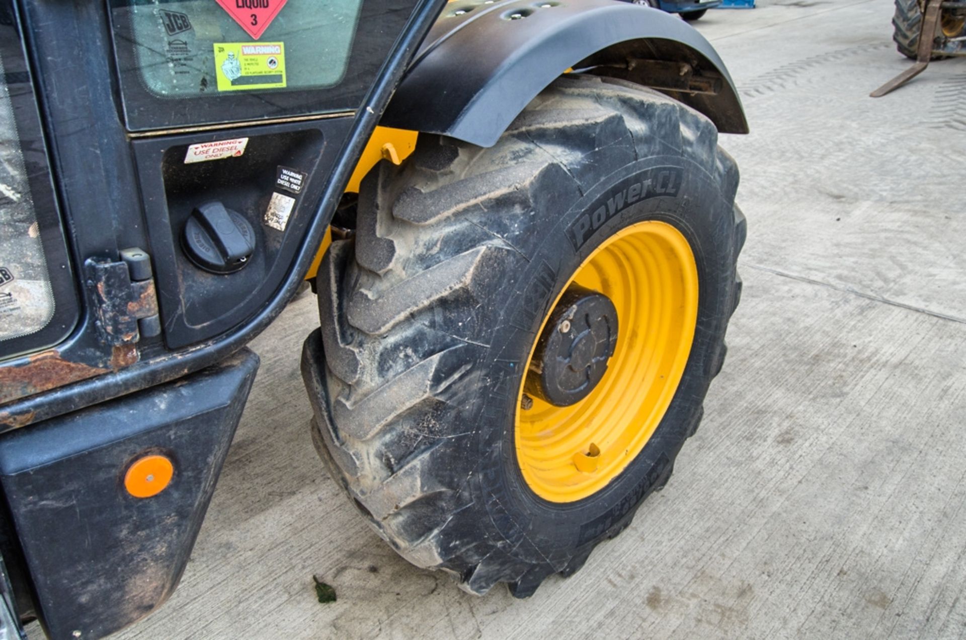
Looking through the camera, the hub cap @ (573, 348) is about 2.337m away.
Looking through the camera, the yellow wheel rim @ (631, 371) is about 2.668m away.
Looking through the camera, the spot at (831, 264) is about 3.852m away.
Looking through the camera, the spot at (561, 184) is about 2.062m away.
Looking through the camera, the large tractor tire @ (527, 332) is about 2.080m away.
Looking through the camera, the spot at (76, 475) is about 1.792m away.
